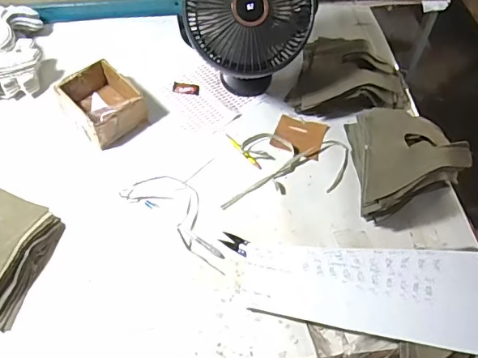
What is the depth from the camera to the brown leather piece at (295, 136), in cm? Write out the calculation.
Opposite edges: (274, 129), (323, 141)
Physical span across the view ≈ 8.3 cm
Apparent span = sqrt((323 - 274)^2 + (141 - 129)^2) = 50 px
Focal length ≈ 450 px
Depth = focal length * physical span / apparent span = 450 * 8.3 / 50 = 74.7 cm
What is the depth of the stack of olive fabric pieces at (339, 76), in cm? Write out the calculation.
Opposite edges: (285, 98), (408, 98)
Physical span across the view ≈ 21.3 cm
Apparent span = 408 - 285 = 123 px
Depth = focal length * physical span / apparent span = 450 * 21.3 / 123 = 77.9 cm
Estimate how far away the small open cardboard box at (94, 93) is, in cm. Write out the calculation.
Opposite edges: (80, 69), (125, 136)
Physical span across the view ≈ 13.5 cm
Apparent span = sqrt((125 - 80)^2 + (136 - 69)^2) = 81 px
Depth = focal length * physical span / apparent span = 450 * 13.5 / 81 = 75.0 cm
